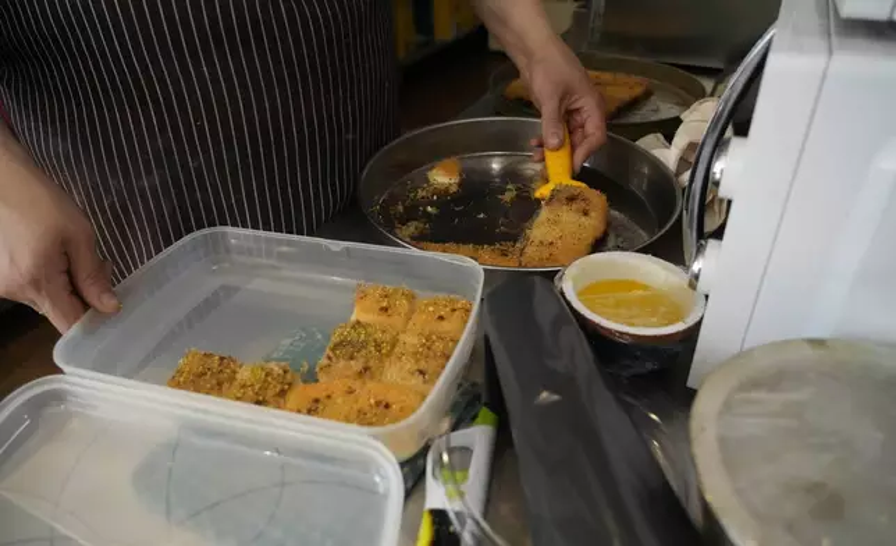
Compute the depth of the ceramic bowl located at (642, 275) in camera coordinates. about 0.881 m
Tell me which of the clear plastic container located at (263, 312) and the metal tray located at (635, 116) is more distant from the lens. the metal tray
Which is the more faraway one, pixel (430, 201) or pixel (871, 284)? pixel (430, 201)
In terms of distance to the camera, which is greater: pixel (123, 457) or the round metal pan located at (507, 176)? the round metal pan located at (507, 176)
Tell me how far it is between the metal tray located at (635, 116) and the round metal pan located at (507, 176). about 0.260 m
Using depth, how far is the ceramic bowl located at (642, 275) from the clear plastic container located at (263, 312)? about 0.315 m
